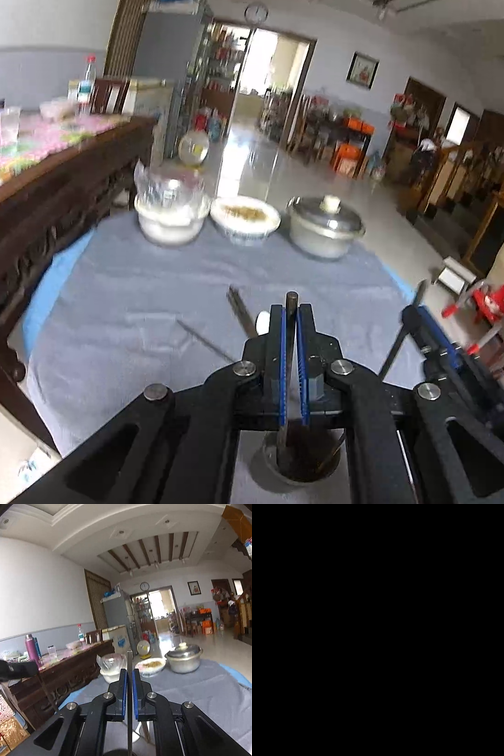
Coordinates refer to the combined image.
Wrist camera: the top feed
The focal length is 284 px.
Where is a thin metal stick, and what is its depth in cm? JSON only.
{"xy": [204, 341], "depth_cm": 41.6}
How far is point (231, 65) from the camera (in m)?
3.895
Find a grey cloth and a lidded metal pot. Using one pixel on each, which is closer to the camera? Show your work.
Grey cloth: at (149, 292), depth ~ 46.3 cm
Lidded metal pot: at (326, 226), depth ~ 68.1 cm
Comparison: 46.3 < 68.1
Closer: grey cloth
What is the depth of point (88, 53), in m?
1.418
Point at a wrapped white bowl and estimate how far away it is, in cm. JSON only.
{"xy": [170, 219], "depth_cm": 54.9}
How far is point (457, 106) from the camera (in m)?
4.451
